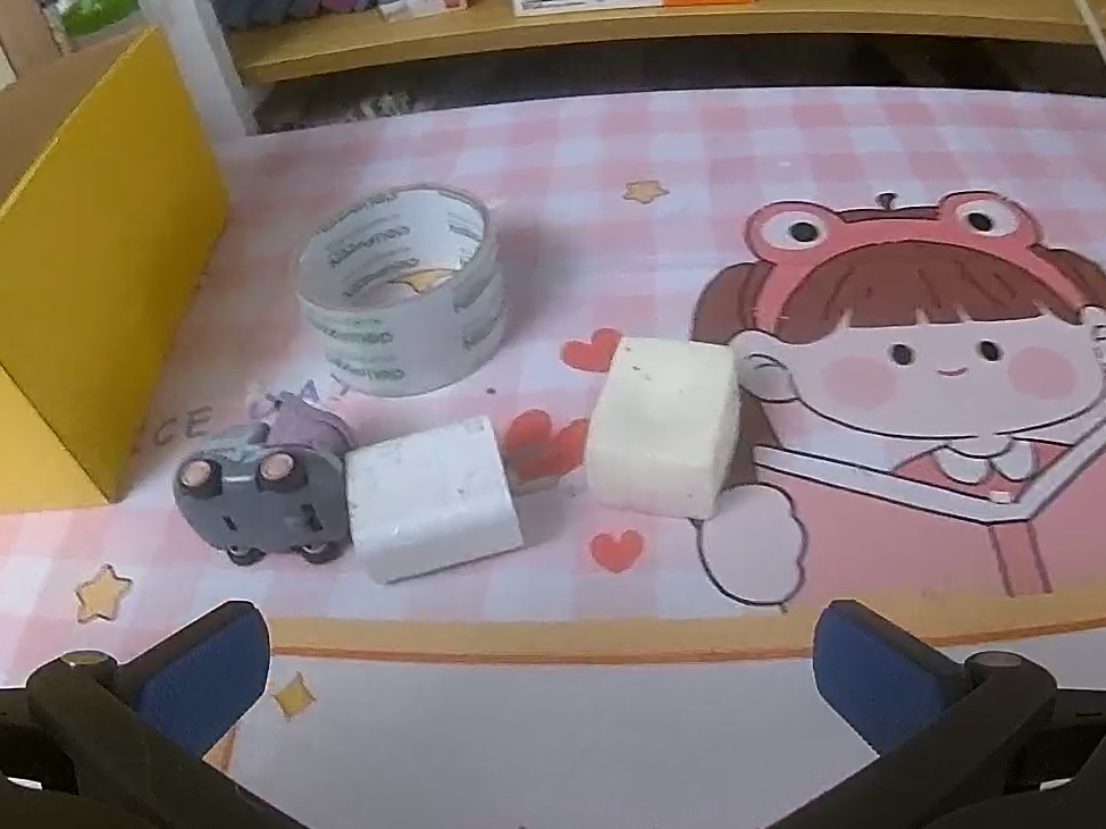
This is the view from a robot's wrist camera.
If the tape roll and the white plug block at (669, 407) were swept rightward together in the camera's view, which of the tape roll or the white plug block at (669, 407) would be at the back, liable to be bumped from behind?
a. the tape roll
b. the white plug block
a

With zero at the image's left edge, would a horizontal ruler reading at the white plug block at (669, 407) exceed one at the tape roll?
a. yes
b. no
a

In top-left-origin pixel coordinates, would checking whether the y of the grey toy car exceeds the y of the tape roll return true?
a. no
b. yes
b

